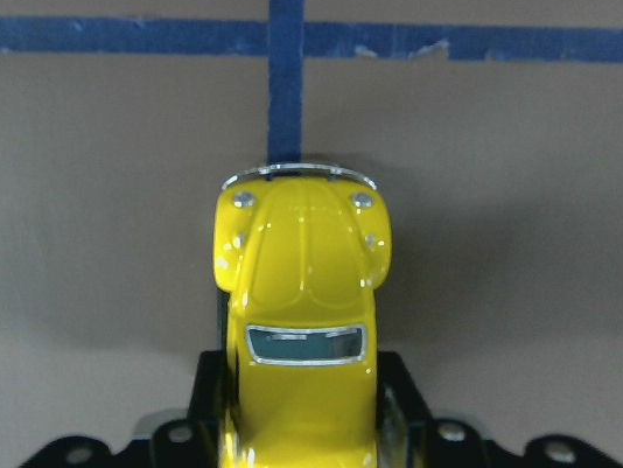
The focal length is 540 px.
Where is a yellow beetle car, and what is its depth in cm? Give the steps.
Location: (301, 228)
Edge pixels: (228, 315), (375, 315)
Size in pixels = 375 - 228 = 147 px
True size ~ 3.7 cm
Depth = focal length * true size / size in pixels = 540 * 3.7 / 147 = 13.6 cm
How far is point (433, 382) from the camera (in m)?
0.174
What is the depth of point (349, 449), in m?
0.132
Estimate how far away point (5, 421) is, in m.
0.170
